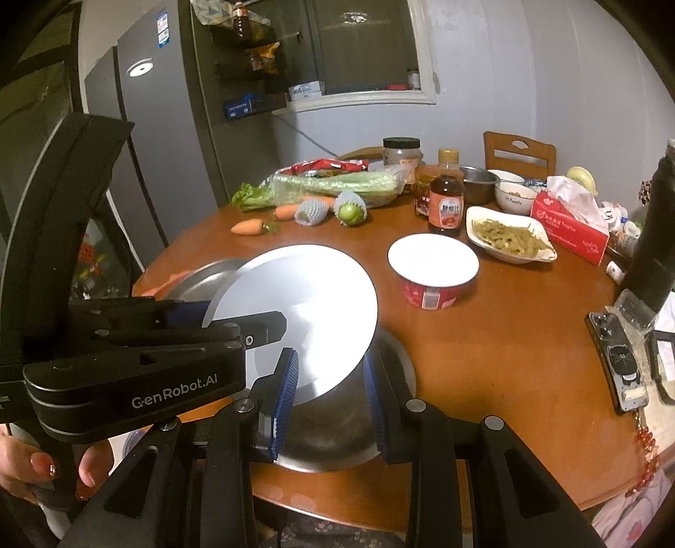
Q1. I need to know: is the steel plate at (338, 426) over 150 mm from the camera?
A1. yep

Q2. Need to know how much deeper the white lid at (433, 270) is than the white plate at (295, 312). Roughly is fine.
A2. about 104 mm

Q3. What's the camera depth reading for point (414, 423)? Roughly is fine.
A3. about 72 mm

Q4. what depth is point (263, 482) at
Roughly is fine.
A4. about 166 mm

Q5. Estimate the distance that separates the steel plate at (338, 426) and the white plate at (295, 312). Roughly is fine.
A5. about 103 mm

